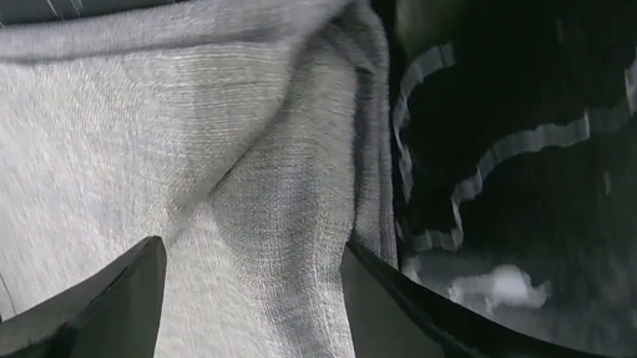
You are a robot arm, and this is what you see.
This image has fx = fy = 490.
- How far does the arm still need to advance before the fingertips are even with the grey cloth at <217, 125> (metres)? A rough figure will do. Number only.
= 0.03
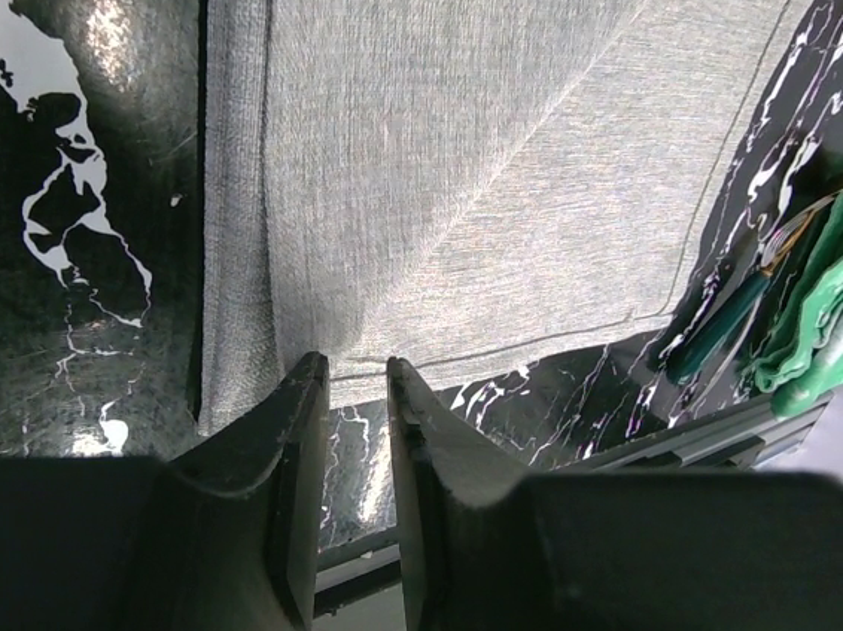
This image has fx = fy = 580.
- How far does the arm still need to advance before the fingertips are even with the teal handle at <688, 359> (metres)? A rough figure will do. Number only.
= 0.11
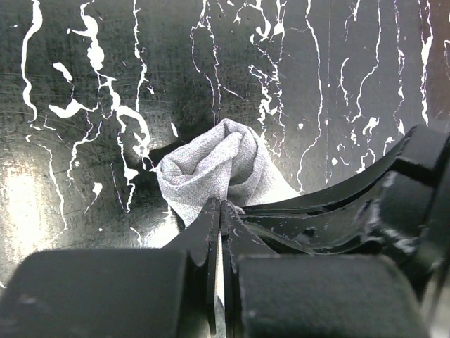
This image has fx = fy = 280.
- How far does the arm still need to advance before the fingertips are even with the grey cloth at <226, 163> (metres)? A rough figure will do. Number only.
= 0.02
